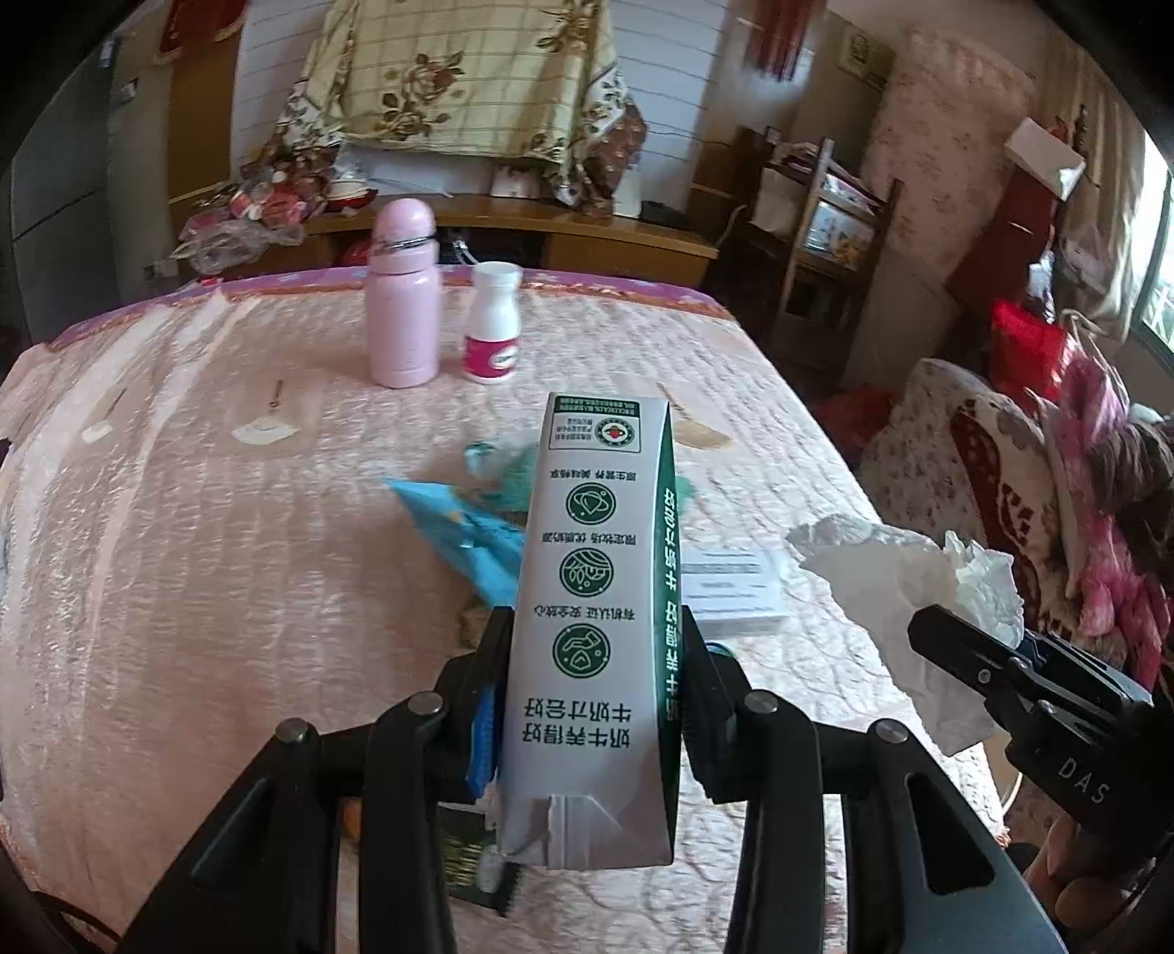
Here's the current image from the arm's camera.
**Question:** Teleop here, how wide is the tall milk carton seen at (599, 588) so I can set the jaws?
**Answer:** I'd say 1.3 inches.

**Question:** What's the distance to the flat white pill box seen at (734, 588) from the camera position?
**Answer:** Its depth is about 9.0 inches.

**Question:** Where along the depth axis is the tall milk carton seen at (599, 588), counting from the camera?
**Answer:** Around 3.6 inches.

